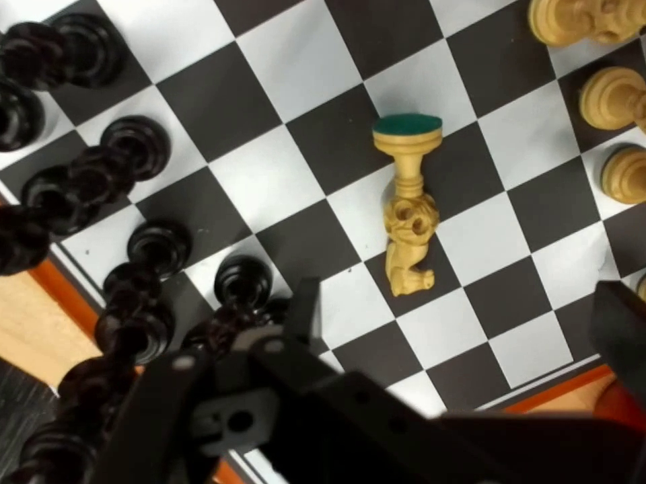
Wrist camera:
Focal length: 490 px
Q1. Give the 3D distance separating the chessboard at pixel x=266, y=177 and the spot at pixel x=354, y=337.
A1. 9.8 centimeters.

Q2. At what distance from the camera does the spot at pixel x=597, y=181 appear?
A2. 23.3 centimeters.

Q3. Find the distance between the chessboard at pixel x=266, y=177 and the camera.
A3. 23.0 centimeters.

Q4. Who's closer to the camera, the spot at pixel x=318, y=68 or the spot at pixel x=96, y=307?
A4. The spot at pixel x=318, y=68.

